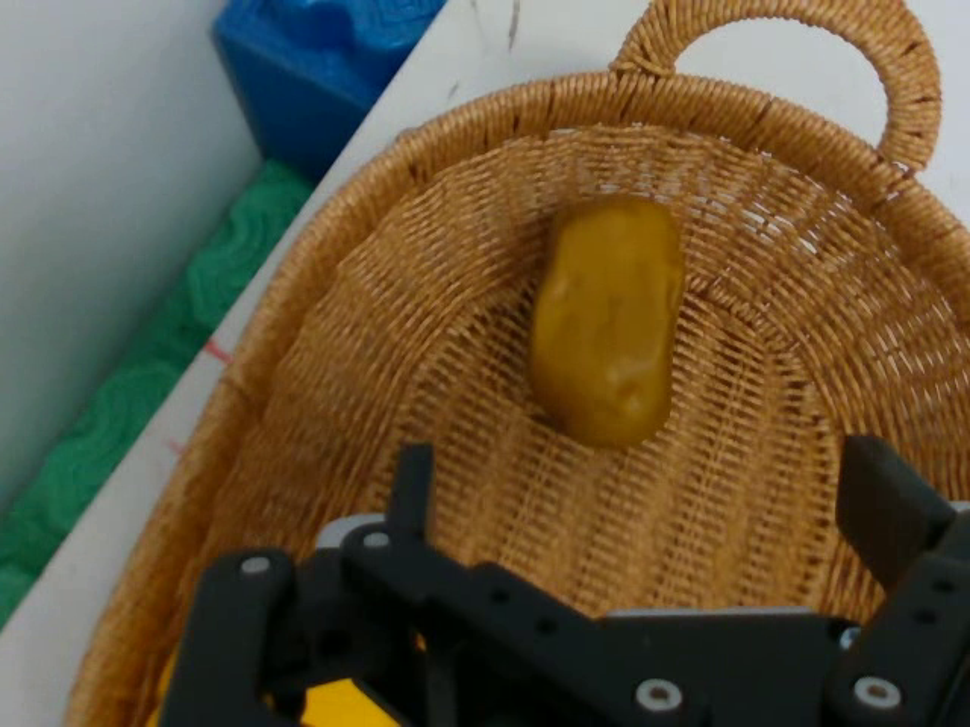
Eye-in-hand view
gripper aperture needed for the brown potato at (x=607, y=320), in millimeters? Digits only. 49
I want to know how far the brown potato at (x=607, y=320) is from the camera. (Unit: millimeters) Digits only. 316
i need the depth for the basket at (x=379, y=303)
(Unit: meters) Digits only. 0.348
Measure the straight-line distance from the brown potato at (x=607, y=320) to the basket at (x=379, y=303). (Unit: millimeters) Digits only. 88
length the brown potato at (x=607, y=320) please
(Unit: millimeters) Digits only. 92
